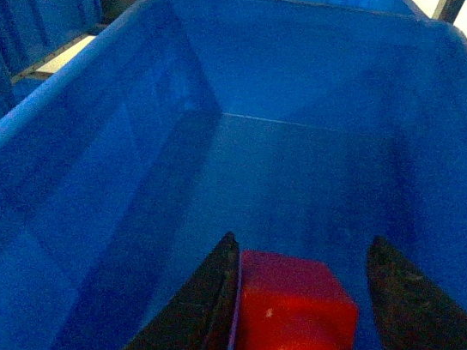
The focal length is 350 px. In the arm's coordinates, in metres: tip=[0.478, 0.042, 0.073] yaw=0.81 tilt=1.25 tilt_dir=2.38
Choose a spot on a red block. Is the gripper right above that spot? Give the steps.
Red block: at (294, 308)
Where the gripper would land: (296, 253)
Error right in the image ≈ -0.002 m
Error up in the image ≈ -0.021 m
Image right, in the arm's axes = (cos(yaw), sin(yaw)) = (cos(0.81), sin(0.81)) = (0.689, 0.724)
Image up, in the arm's axes = (-sin(yaw), cos(yaw)) = (-0.724, 0.689)
Move = error right · image right + error up · image up = -0.002 · (0.689, 0.724) + (-0.021) · (-0.724, 0.689) = (0.014, -0.016) m
Goal = tip + move = (0.478, 0.042) + (0.014, -0.016) = (0.492, 0.026) m
Length of the move = √(0.014² + (-0.016)²) = 0.021 m
Lined up (within 0.02 m)? 0.021 ≥ 0.02, so no
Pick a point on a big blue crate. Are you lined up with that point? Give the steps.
Big blue crate: at (118, 124)
Where the gripper would land: (296, 253)
Error right in the image ≈ -0.137 m
Error up in the image ≈ 0.170 m
Image right, in the arm's axes = (cos(yaw), sin(yaw)) = (cos(0.81), sin(0.81)) = (0.689, 0.724)
Image up, in the arm's axes = (-sin(yaw), cos(yaw)) = (-0.724, 0.689)
Move = error right · image right + error up · image up = -0.137 · (0.689, 0.724) + 0.170 · (-0.724, 0.689) = (-0.217, 0.018) m
Goal = tip + move = (0.478, 0.042) + (-0.217, 0.018) = (0.261, 0.060) m
Length of the move = √((-0.217)² + 0.018²) = 0.218 m
Lined up (within 0.02 m)? 0.218 ≥ 0.02, so no
